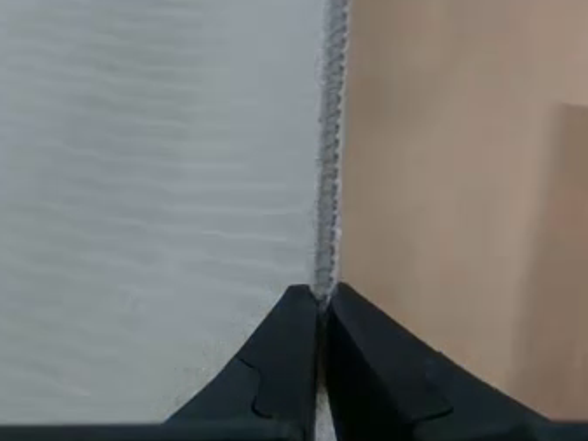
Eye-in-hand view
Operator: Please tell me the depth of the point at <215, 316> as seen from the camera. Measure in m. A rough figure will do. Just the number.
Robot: 0.19
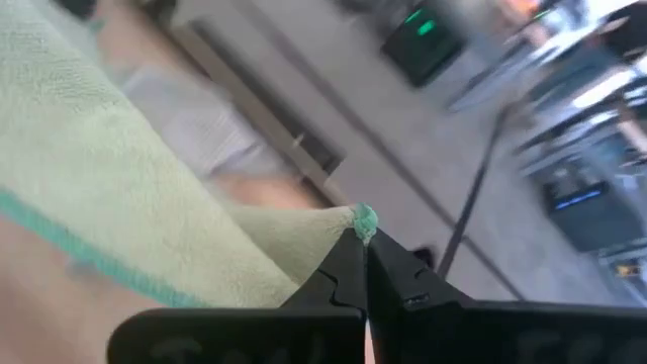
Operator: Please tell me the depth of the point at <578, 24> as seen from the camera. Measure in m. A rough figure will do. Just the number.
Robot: 2.45
